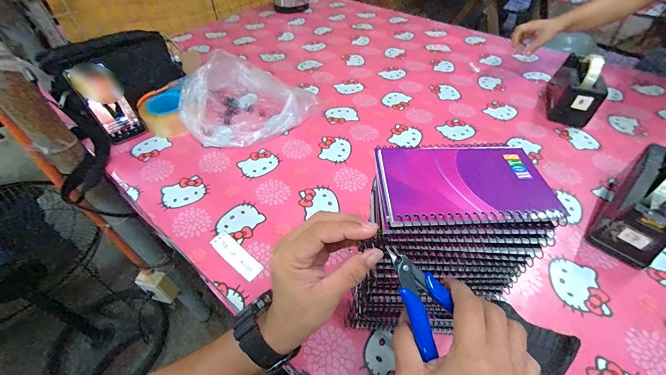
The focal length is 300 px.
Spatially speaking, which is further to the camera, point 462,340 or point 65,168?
point 65,168

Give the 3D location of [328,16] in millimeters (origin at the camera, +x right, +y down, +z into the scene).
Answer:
(-21, -718, 1238)

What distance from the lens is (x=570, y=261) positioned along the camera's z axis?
1.508ft

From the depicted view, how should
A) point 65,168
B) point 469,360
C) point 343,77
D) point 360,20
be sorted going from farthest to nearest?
point 360,20 > point 343,77 > point 65,168 > point 469,360

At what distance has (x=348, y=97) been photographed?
2.614 ft

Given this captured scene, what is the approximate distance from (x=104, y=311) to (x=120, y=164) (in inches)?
33.98

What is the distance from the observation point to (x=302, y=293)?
0.734ft

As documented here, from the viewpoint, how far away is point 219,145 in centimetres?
64.6

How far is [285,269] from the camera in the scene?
223mm

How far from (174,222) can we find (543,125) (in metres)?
0.828

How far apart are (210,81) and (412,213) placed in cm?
71.0

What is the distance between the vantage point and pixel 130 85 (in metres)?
0.658

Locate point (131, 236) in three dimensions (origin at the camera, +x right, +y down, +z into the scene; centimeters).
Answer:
(-52.0, 12.6, 76.3)

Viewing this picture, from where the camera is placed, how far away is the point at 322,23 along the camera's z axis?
3.839ft

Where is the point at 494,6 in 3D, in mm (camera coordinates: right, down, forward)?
(1097, -1228, 2008)

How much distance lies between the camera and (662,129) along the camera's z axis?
2.250 ft

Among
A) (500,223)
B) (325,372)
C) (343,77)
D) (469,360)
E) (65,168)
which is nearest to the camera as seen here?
(469,360)

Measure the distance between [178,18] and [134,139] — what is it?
82.3 centimetres

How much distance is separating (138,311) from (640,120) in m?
1.743

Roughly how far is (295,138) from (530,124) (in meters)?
0.561

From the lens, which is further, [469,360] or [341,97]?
[341,97]

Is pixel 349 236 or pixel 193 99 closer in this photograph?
pixel 349 236

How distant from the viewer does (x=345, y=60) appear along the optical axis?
96.4 centimetres
